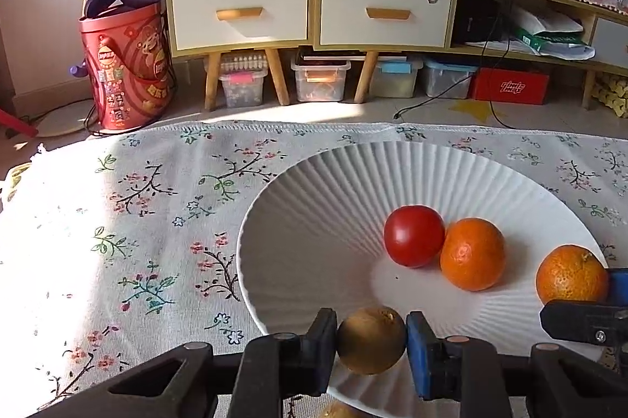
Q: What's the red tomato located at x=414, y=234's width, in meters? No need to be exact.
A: Around 0.04 meters, I'd say.
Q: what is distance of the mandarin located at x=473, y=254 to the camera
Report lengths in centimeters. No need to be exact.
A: Roughly 22 centimeters from the viewpoint.
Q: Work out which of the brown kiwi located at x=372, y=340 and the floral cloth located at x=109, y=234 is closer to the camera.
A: I'd say the brown kiwi.
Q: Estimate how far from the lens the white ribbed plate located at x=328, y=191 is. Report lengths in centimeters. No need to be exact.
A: Around 26 centimeters.
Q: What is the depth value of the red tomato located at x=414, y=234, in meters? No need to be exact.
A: That's 0.24 meters.
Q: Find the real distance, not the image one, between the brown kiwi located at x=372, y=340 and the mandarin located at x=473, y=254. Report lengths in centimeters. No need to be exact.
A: My estimate is 10 centimeters.
